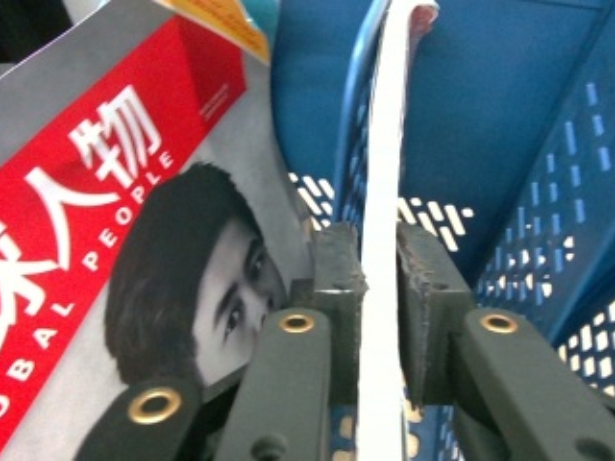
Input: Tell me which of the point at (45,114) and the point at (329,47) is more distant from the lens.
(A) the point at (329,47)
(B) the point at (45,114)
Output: (A)
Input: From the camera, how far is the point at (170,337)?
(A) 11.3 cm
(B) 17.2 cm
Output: (B)
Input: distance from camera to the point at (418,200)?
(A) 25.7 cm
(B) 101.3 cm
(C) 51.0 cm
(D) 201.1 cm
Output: (A)
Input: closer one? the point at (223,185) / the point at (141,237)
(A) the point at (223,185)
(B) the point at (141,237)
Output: (B)
